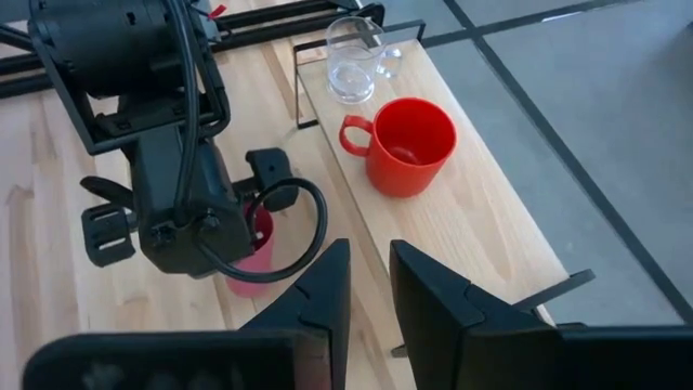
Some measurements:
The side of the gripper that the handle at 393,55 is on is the right.
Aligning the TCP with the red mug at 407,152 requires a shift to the right.
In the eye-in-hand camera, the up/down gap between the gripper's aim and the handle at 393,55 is 2.5 inches up.
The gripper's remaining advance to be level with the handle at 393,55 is 14.7 inches.
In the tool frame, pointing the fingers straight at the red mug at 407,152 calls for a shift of 2.6 inches right and 2.0 inches down.
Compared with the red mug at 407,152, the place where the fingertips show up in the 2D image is lower.
